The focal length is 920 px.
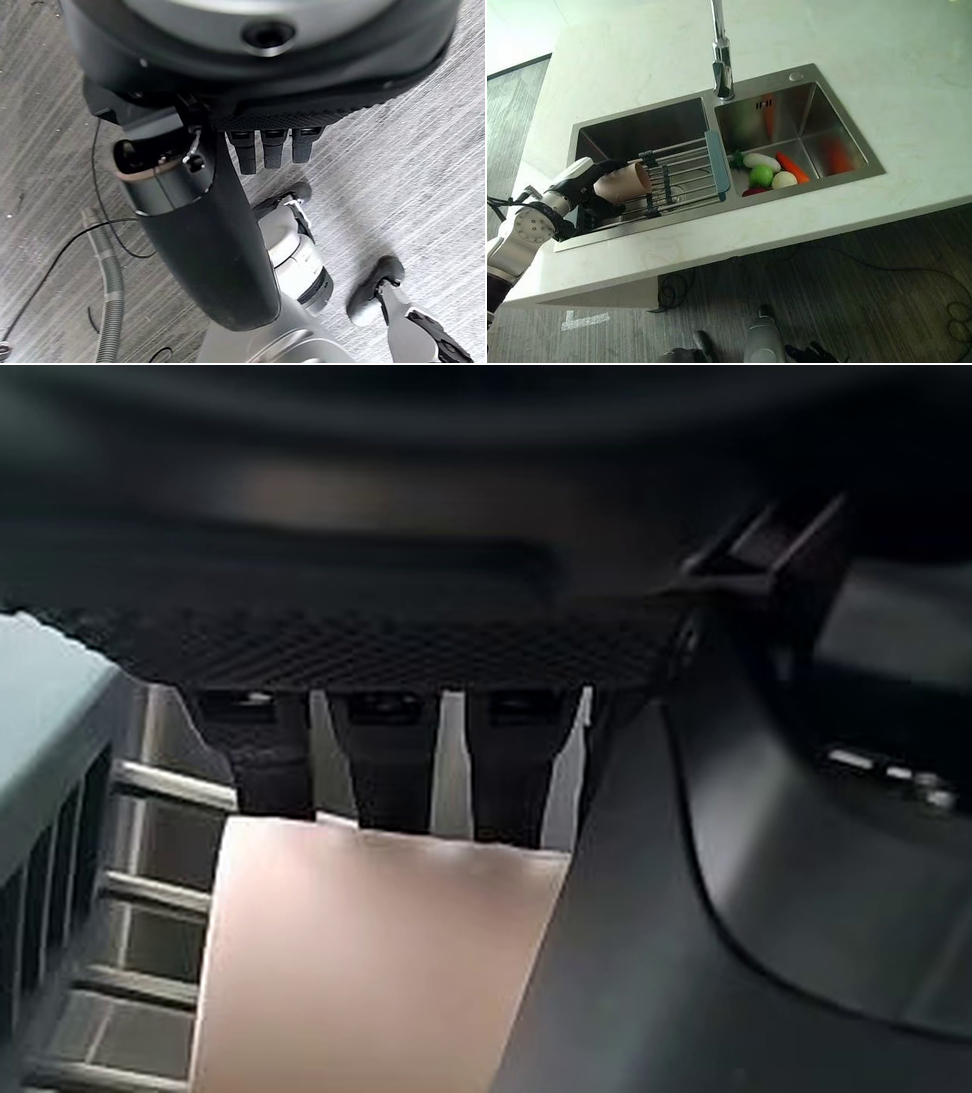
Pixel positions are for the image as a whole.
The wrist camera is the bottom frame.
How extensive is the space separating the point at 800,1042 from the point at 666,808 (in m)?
0.017

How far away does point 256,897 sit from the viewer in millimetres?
127

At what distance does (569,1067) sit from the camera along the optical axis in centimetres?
6.6

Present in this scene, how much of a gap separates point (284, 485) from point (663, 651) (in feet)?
0.101

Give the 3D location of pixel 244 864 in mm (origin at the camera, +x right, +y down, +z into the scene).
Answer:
(-34, 19, 128)

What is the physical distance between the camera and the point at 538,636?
0.244ft

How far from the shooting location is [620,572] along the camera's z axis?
0.060 meters

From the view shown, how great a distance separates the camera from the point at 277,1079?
0.122 m

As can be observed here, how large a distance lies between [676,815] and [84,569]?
0.041 metres

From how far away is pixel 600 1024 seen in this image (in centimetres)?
6.3

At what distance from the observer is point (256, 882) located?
12.7cm

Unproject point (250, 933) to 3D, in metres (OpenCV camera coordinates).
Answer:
(-0.033, 0.029, 0.125)

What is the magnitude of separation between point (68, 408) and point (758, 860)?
46 millimetres

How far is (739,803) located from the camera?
0.186ft
